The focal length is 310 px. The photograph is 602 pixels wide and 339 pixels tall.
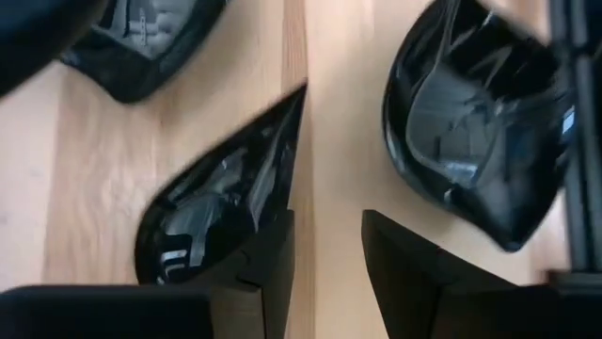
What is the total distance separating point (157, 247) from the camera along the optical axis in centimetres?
11.9

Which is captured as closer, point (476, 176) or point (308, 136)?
point (476, 176)

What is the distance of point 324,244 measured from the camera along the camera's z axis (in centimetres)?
13.3

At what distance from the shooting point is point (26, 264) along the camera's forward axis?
0.115 meters

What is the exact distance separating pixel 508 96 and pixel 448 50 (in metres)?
0.031

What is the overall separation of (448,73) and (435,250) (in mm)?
78

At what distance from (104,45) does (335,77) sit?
9.2 centimetres

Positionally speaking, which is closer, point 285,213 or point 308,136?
point 285,213

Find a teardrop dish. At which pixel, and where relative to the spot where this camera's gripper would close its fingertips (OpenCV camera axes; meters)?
(221, 199), offset (-0.043, -0.008, 0.014)

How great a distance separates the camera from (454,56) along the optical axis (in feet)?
0.391

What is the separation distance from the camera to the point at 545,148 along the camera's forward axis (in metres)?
0.123

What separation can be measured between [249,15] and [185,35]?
0.039 metres

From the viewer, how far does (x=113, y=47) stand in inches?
4.19

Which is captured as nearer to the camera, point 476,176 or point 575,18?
point 476,176

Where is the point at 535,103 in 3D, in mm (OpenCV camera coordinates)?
(95, -28, 123)

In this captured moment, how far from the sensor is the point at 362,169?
5.49 inches

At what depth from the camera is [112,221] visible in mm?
121

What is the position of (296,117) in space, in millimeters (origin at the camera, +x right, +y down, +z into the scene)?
(-3, -25, 137)
